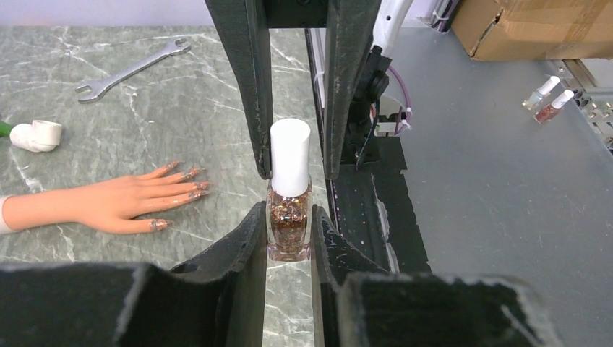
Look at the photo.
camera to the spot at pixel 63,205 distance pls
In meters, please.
0.398 m
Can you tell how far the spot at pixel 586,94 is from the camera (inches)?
24.0 in
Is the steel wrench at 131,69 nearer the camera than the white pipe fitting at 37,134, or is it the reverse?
the white pipe fitting
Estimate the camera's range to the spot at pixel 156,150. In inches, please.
19.4 in
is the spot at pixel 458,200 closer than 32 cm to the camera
no
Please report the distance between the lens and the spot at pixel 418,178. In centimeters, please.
49.2 cm
